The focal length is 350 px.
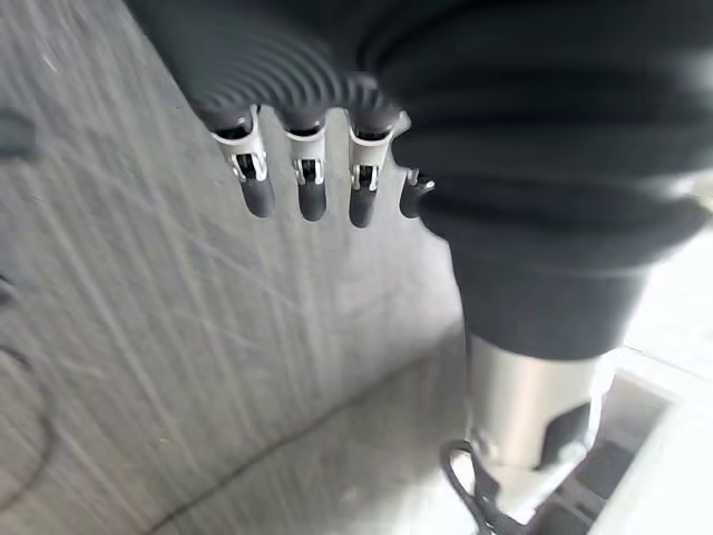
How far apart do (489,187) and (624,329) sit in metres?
0.03

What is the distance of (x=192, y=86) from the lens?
7.0 centimetres

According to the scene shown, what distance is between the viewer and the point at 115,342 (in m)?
0.64

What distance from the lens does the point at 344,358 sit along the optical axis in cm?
104.9

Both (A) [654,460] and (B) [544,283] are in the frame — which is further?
(A) [654,460]

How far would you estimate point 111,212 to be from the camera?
22.05 inches

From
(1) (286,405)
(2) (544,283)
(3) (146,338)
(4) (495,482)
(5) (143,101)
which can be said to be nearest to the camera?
(2) (544,283)

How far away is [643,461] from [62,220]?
58.94 inches

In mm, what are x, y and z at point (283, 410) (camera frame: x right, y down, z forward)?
(-220, 351, 976)

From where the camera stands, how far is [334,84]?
63mm

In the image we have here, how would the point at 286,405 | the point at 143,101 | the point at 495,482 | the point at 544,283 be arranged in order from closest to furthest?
the point at 544,283, the point at 495,482, the point at 143,101, the point at 286,405

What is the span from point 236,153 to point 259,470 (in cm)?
108.9

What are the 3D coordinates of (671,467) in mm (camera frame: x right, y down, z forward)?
(914, 539, 1014)

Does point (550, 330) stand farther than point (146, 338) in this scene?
No

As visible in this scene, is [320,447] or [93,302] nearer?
[93,302]

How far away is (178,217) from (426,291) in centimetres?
79.4

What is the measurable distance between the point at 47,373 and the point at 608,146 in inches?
31.74

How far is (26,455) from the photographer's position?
0.62m

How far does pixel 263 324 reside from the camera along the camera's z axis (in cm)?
82.2

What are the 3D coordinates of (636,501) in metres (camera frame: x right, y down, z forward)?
(0.754, 0.592, 0.943)

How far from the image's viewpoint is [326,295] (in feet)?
2.98

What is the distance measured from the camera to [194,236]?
65.0cm
